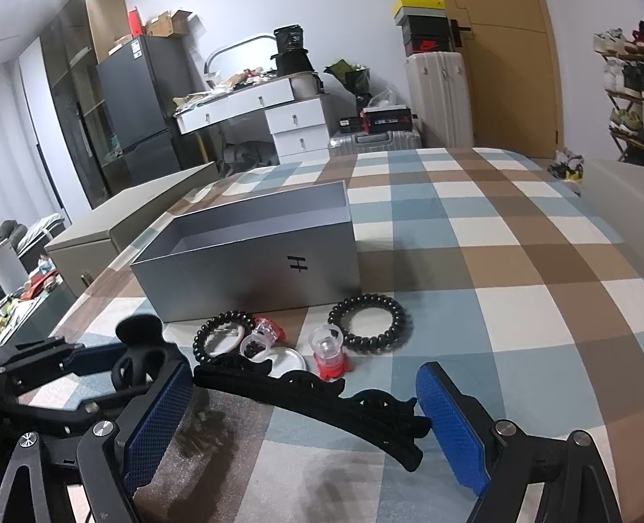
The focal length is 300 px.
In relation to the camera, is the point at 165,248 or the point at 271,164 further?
the point at 271,164

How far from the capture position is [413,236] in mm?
295

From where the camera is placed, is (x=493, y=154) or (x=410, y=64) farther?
(x=410, y=64)

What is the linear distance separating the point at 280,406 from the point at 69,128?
311.7 cm

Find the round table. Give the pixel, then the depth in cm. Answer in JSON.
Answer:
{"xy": [517, 283], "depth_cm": 20.6}

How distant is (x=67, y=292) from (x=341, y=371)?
0.933m

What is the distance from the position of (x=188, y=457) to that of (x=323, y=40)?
2.244 metres

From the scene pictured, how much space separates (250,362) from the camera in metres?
0.115

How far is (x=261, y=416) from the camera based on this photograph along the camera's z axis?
15.4 centimetres

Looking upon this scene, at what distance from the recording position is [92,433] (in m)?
0.055

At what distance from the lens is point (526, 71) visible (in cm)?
148.1

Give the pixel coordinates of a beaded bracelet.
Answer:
(223, 337)

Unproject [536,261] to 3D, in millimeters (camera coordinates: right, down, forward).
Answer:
(194, -4, 223)

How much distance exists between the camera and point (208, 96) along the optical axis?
5.397 ft

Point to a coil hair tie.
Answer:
(368, 322)

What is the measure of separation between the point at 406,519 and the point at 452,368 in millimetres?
91

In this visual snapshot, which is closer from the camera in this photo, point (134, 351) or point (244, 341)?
point (134, 351)

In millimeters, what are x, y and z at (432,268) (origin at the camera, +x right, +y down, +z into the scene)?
(94, 5, 245)

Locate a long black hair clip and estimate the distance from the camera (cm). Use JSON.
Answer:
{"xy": [318, 394], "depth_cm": 10.1}

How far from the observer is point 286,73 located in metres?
1.543

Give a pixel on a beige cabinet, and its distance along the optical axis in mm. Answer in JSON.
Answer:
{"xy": [131, 233], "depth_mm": 477}

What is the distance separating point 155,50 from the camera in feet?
4.957
